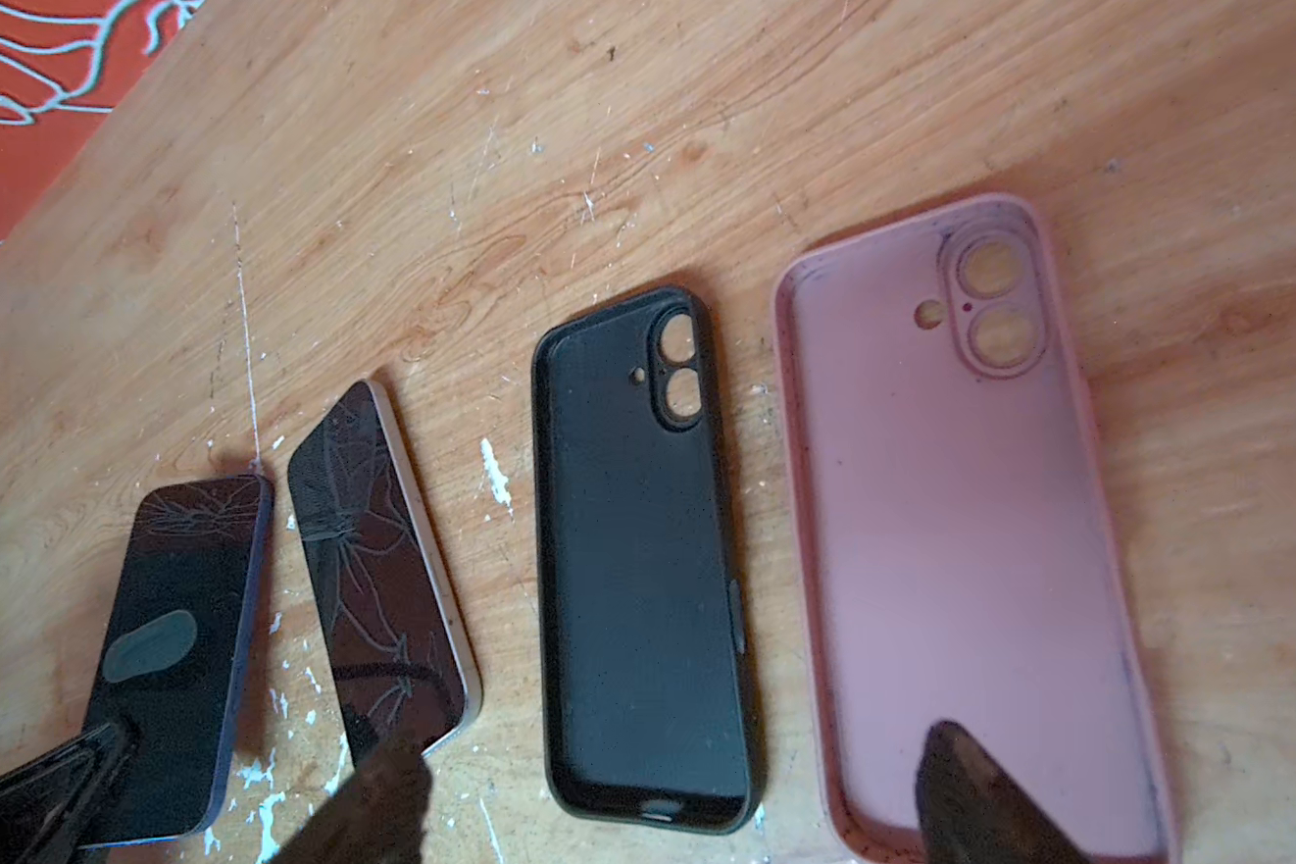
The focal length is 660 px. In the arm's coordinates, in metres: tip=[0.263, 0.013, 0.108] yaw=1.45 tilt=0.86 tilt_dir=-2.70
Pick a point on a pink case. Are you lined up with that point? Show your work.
Pink case: at (969, 525)
Where the gripper would land if lowered vertically: (867, 669)
Error right in the image ~ 0.028 m
Error up in the image ~ 0.035 m
Image right, in the arm's axes = (cos(yaw), sin(yaw)) = (cos(1.45), sin(1.45)) = (0.121, 0.993)
Image up, in the arm's axes = (-sin(yaw), cos(yaw)) = (-0.993, 0.121)
Move = error right * image right + error up * image up = 0.028 * (0.121, 0.993) + 0.035 * (-0.993, 0.121) = (-0.031, 0.032) m
Goal = tip + move = (0.263, 0.013) + (-0.031, 0.032) = (0.232, 0.045) m
Distance to move = sqrt((-0.031)**2 + 0.032**2) = 0.045 m
Lined up (within 0.02 m)? 0.045 >= 0.02, so no
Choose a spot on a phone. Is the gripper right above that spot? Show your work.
Phone: at (194, 565)
Where the gripper would land if lowered vertically: (867, 669)
Error right in the image ~ -0.334 m
Error up in the image ~ 0.019 m
Image right, in the arm's axes = (cos(yaw), sin(yaw)) = (cos(1.45), sin(1.45)) = (0.121, 0.993)
Image up, in the arm's axes = (-sin(yaw), cos(yaw)) = (-0.993, 0.121)
Move = error right * image right + error up * image up = -0.334 * (0.121, 0.993) + 0.019 * (-0.993, 0.121) = (-0.059, -0.329) m
Goal = tip + move = (0.263, 0.013) + (-0.059, -0.329) = (0.204, -0.316) m
Distance to move = sqrt((-0.059)**2 + (-0.329)**2) = 0.334 m
Lined up (within 0.02 m)? 0.334 >= 0.02, so no
